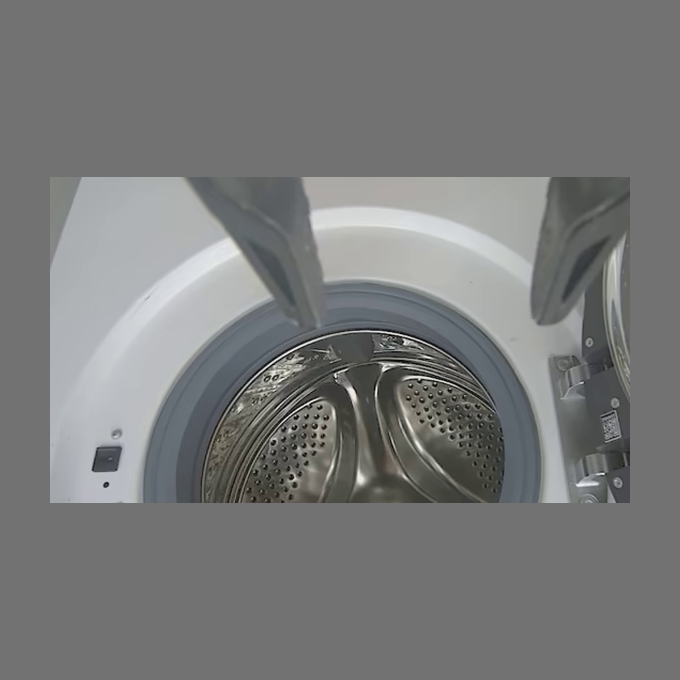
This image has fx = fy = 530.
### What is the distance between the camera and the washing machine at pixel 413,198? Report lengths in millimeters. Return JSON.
{"answer_mm": 547}

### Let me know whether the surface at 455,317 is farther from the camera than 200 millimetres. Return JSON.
{"answer": true}

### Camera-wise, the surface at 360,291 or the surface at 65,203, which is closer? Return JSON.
{"answer": "surface at 360,291"}

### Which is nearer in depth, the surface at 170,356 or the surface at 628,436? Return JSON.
{"answer": "surface at 628,436"}

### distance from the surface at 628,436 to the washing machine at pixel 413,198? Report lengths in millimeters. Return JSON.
{"answer_mm": 319}

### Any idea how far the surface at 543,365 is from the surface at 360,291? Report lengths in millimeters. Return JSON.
{"answer_mm": 192}

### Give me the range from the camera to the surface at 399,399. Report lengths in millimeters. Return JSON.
{"answer_mm": 860}

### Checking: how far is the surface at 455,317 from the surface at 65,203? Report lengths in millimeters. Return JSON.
{"answer_mm": 724}

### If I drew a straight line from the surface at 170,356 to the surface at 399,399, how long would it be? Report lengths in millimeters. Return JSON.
{"answer_mm": 424}

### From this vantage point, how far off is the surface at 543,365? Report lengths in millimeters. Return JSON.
{"answer_mm": 466}

